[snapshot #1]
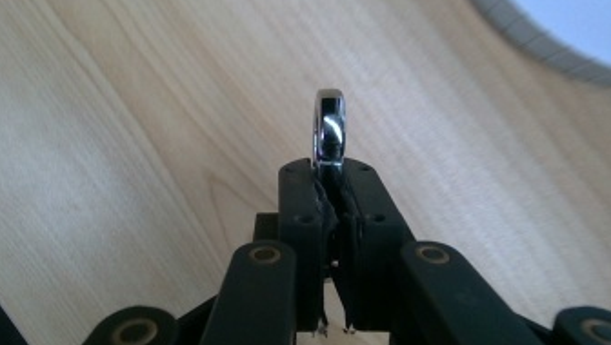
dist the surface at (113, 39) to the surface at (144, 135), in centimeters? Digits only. 4.2
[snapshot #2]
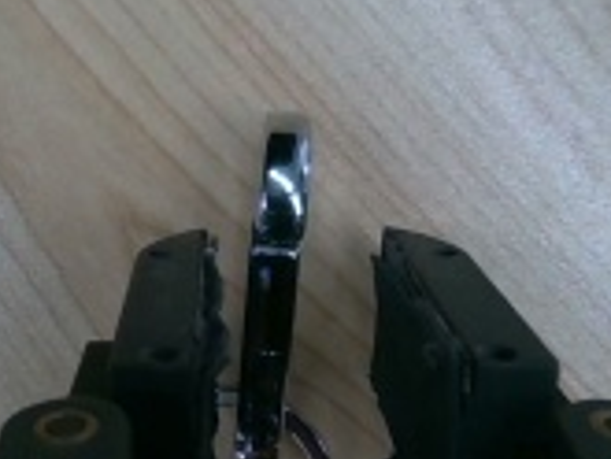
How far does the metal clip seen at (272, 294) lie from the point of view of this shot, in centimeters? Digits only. 9.6
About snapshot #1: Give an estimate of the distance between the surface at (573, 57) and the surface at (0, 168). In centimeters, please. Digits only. 23.3
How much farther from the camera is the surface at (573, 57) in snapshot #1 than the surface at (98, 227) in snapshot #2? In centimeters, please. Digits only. 4.0
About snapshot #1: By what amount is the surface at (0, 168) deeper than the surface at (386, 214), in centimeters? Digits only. 7.5
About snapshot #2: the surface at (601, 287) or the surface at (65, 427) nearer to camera surface at (65, 427)
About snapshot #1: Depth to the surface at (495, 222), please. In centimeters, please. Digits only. 16.3
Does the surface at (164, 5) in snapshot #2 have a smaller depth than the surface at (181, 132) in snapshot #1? Yes
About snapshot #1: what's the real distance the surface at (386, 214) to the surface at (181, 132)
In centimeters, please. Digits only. 10.6
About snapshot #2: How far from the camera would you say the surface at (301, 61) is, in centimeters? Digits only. 11.6
